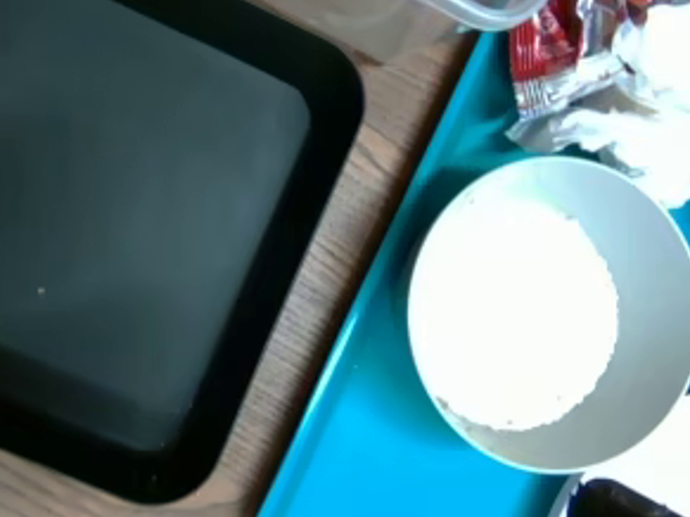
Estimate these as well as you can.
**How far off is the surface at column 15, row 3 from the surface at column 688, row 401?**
Roughly 13.1 in

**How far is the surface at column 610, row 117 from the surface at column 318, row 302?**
Roughly 5.5 in

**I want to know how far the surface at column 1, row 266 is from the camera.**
Roughly 11.5 in

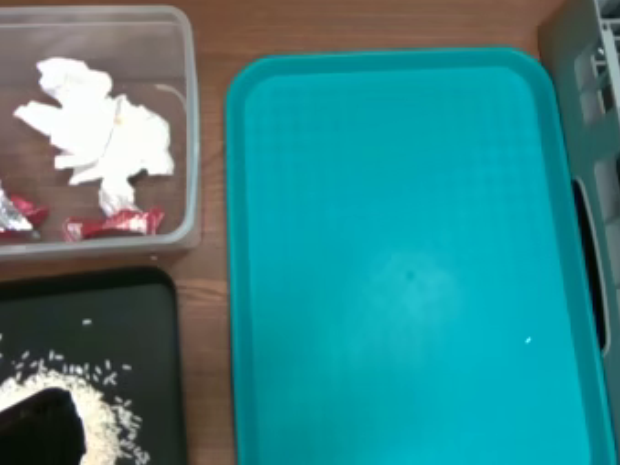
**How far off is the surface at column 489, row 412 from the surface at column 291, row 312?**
Roughly 7.3 in

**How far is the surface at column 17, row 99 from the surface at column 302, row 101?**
Roughly 10.0 in

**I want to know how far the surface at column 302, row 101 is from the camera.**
Roughly 21.4 in

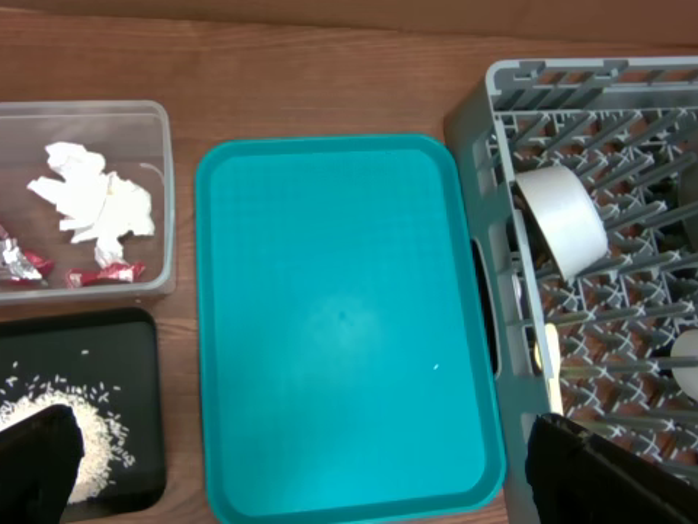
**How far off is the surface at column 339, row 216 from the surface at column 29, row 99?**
Roughly 15.2 in

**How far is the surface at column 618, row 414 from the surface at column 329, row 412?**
Roughly 12.5 in

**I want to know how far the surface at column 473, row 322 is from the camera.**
Roughly 21.0 in

